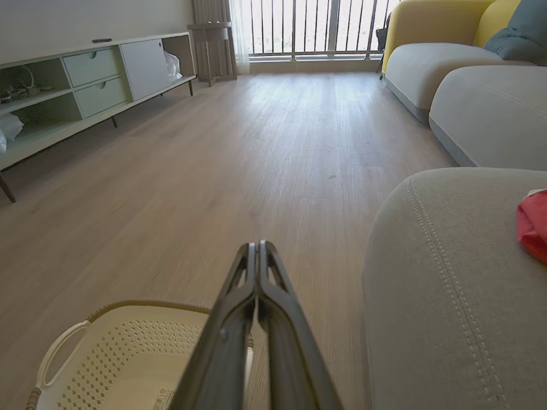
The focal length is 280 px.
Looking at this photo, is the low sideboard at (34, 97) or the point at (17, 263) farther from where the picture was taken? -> The low sideboard at (34, 97).
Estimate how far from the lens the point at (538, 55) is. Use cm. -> 130.9 centimeters.
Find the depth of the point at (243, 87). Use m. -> 2.642 meters.
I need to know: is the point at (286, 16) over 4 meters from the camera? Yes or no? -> No.
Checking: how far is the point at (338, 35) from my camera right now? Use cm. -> 311.2 centimeters.
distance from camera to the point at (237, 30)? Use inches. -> 115.6 inches.
